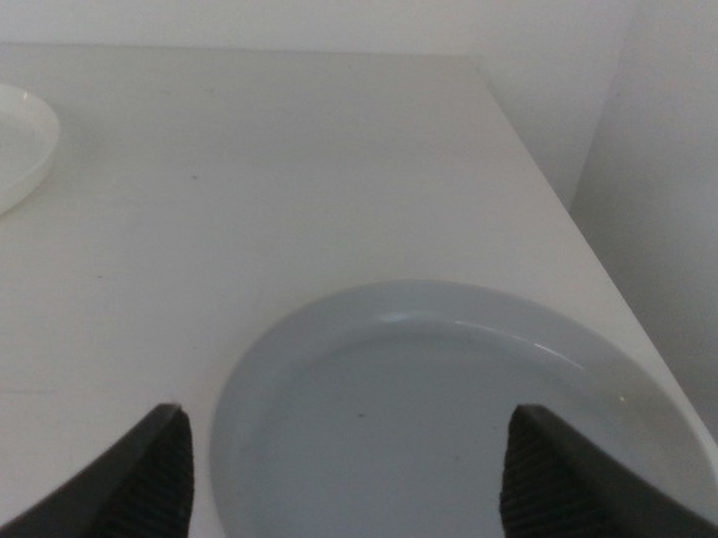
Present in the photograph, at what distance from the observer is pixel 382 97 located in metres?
0.551

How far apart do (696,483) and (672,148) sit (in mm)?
358

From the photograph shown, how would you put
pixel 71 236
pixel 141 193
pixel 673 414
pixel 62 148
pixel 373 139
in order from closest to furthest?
pixel 673 414
pixel 71 236
pixel 141 193
pixel 62 148
pixel 373 139

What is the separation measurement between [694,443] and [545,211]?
180mm

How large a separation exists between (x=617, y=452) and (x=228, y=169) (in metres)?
0.282

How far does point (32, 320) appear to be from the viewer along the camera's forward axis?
30.9 centimetres

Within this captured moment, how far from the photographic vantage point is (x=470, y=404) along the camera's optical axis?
11.53 inches

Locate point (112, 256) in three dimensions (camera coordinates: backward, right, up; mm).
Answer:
(-353, -131, 7)

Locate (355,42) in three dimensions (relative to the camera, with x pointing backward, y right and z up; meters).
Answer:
(-0.608, -0.004, 0.203)

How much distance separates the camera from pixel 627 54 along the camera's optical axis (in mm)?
626

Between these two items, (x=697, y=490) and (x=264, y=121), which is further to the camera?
(x=264, y=121)

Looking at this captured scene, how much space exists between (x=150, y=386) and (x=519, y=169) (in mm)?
297

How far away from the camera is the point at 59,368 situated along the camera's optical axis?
0.286 m

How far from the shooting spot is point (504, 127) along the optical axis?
1.718ft

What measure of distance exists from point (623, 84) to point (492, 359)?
1.371 feet

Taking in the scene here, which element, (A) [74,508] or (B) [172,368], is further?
(B) [172,368]

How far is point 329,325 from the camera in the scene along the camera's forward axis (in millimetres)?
322

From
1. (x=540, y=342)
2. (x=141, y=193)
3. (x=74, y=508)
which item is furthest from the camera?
(x=141, y=193)

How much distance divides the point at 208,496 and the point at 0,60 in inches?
18.57

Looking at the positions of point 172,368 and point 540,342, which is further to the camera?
point 540,342

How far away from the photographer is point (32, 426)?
0.261 metres

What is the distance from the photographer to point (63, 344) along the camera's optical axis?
0.298 m

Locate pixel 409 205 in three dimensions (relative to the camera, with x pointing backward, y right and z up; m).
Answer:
(-0.421, 0.031, 0.039)
